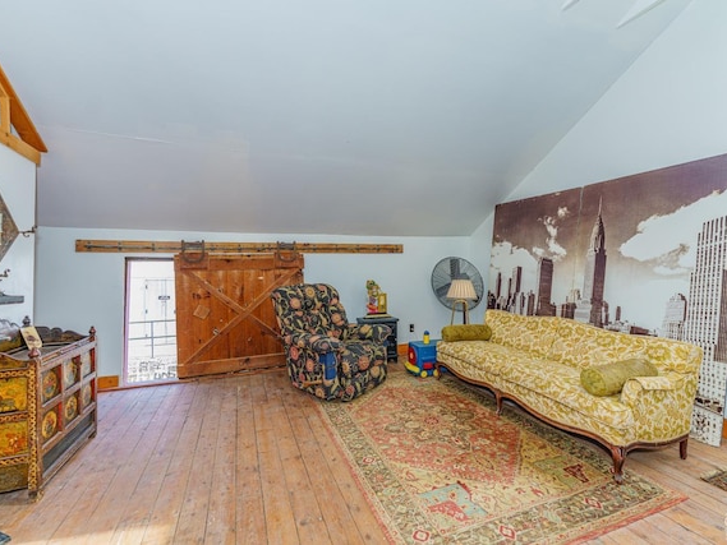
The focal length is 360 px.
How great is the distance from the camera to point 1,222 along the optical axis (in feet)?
7.72

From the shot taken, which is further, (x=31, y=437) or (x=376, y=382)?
(x=376, y=382)

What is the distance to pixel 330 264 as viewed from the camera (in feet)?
17.0

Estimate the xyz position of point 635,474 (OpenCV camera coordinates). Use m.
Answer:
(1.84, 1.36, 2.46)

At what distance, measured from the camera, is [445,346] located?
13.5 feet

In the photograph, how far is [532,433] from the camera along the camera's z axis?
9.87 feet

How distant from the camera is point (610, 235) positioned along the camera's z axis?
362cm

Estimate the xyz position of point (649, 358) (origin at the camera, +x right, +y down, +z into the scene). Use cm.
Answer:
(221, 66, 282)

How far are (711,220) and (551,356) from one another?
1681 millimetres

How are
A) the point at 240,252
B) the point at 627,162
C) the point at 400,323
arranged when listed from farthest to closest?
the point at 400,323
the point at 240,252
the point at 627,162

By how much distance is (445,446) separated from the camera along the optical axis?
2.78 metres

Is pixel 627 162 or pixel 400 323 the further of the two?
pixel 400 323

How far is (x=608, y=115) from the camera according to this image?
3711mm

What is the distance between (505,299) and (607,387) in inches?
94.6

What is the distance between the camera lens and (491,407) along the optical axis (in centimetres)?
351

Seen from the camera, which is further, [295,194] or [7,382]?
[295,194]

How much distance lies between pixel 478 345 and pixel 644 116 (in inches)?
107

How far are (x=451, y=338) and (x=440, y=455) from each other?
1621 millimetres

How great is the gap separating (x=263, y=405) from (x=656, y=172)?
4.26 m

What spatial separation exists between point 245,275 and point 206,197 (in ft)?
3.74

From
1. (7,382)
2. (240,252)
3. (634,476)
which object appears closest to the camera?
(7,382)

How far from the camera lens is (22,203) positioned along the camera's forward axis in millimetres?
2635

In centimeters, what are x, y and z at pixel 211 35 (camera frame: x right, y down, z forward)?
(-103, -161, 247)
